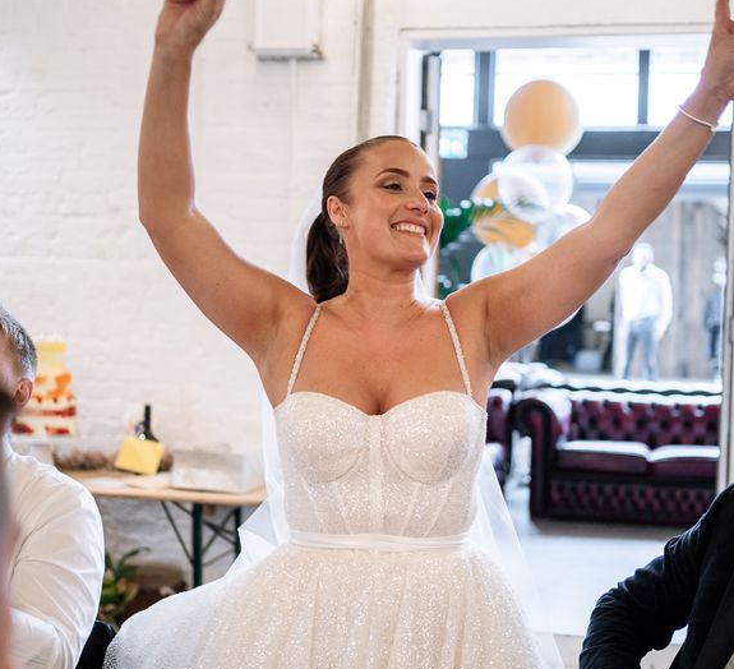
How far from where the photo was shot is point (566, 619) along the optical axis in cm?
552

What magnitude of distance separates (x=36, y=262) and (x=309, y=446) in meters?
3.36

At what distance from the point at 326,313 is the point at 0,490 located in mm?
1810

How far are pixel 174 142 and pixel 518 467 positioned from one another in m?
8.97

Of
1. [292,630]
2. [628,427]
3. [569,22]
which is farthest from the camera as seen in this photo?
[628,427]

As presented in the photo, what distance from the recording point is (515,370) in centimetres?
986

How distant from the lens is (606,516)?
8512 mm

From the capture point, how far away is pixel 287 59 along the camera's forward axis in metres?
4.96

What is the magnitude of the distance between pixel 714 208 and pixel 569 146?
1197 cm

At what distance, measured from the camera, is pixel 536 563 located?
23.2ft

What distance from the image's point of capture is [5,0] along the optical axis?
209 inches

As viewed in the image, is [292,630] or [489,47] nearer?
[292,630]

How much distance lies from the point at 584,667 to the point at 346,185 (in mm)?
1037

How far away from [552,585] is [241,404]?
2.23 meters

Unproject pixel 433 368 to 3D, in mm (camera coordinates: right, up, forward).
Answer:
(124, -63, 2282)

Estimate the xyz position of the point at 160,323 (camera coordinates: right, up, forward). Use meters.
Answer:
(-0.88, 0.05, 5.15)

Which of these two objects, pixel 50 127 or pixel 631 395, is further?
pixel 631 395

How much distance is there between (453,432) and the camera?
2.20 m

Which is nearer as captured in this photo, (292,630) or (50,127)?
(292,630)

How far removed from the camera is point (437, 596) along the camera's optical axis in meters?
2.14

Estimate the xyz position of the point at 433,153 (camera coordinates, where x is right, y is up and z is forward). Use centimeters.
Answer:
(28, 76, 518)

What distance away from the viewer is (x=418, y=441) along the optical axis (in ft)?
7.21

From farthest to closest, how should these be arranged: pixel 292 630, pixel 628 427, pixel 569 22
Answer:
1. pixel 628 427
2. pixel 569 22
3. pixel 292 630
